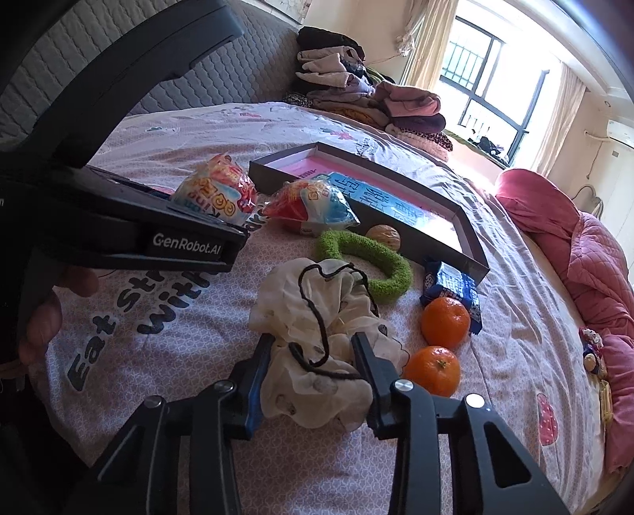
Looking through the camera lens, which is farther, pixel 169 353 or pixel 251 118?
pixel 251 118

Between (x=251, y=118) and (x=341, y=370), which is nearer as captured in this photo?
(x=341, y=370)

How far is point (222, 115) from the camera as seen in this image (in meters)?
0.527

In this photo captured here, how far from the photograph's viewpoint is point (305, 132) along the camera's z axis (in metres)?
0.535

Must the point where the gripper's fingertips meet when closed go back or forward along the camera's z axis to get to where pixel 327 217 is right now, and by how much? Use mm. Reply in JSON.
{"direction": "forward", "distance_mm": 65}

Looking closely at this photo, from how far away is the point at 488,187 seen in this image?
2.580 ft

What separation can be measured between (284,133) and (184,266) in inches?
20.82

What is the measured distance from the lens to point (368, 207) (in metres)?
0.231

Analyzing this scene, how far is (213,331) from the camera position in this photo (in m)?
0.131

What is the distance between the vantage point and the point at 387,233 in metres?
0.217

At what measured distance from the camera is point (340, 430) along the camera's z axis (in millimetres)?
105

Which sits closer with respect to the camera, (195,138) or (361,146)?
(195,138)

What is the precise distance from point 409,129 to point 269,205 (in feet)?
3.961

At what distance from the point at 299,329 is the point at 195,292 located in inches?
3.28

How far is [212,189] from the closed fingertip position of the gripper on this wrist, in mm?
111

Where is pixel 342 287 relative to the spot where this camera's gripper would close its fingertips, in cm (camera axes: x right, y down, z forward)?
(1.4, -3.1, 0.5)

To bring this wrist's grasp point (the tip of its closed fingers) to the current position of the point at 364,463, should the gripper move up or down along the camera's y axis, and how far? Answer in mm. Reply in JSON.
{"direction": "down", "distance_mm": 57}

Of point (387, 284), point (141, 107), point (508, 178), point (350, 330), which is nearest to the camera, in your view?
point (350, 330)

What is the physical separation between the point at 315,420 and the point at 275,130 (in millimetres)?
580

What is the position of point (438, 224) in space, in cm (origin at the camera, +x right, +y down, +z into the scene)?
(19.7, -8.4, 34.4)

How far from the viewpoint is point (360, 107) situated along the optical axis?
1083mm

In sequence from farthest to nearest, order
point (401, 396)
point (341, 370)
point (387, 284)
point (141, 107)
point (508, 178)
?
1. point (508, 178)
2. point (141, 107)
3. point (387, 284)
4. point (341, 370)
5. point (401, 396)

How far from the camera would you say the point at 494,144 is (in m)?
2.231

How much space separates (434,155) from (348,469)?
1.372 meters

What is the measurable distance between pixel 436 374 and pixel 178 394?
0.465ft

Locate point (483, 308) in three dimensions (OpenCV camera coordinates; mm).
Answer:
(186, 34, 220)

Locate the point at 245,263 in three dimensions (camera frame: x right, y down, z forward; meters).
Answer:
(-0.050, -0.010, 0.170)
